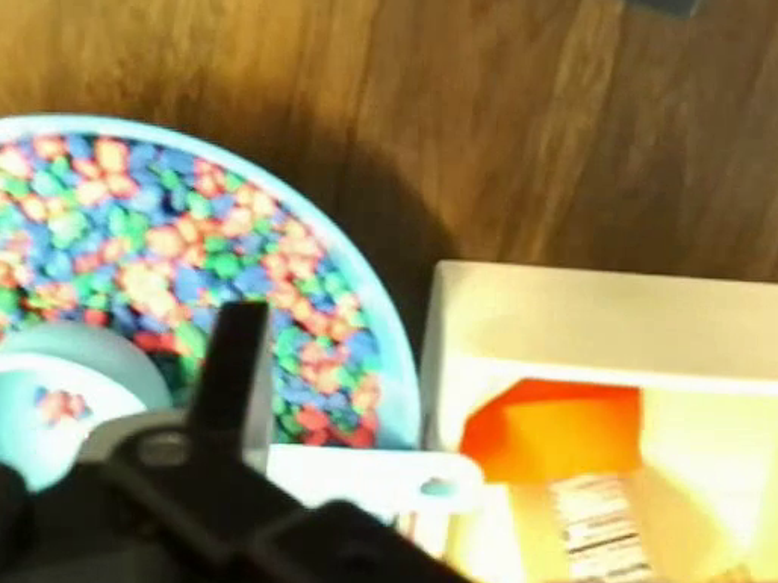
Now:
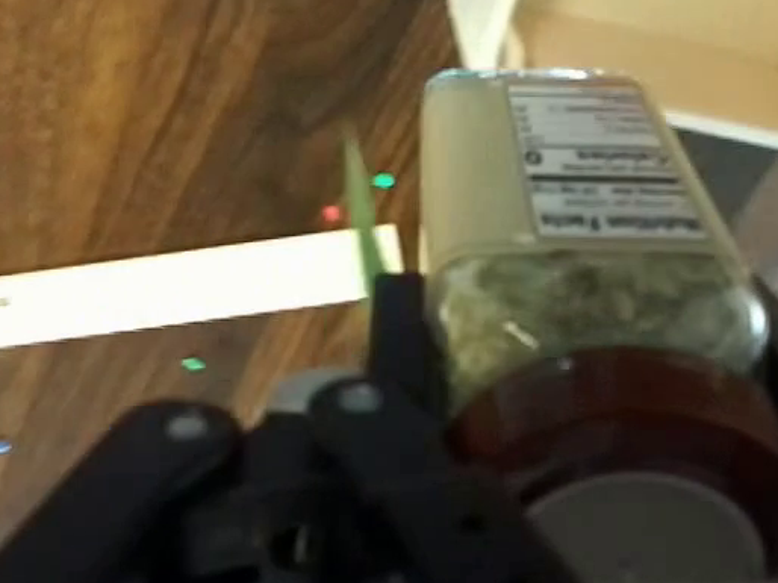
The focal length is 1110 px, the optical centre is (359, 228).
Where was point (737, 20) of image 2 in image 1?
[658, 571]
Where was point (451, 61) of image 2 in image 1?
out of view
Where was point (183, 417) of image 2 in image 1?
on the gripper
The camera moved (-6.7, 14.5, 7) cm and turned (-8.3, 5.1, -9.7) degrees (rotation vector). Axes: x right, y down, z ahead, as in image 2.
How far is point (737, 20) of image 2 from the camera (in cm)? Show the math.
In image 1: (658, 571)
Lens distortion: small
Without the rotation = (658, 571) rotated by (8.3, -5.1, 9.7) degrees = (501, 432)
Disparity in y = 432 - 20 = 412 px
Pixels from centre = 432 - 228 = 204 px
Depth = (focal length * move down - pixels from centre * move ahead) / disparity = (1110 * 14.5 - 204 * 7) / 412 = (16095 - 1428) / 412 = 14667 / 412 = 35.6 cm
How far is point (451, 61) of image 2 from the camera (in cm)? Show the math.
In image 1: out of view, so can't triangulate
Estimated depth ≈ 36.5 cm
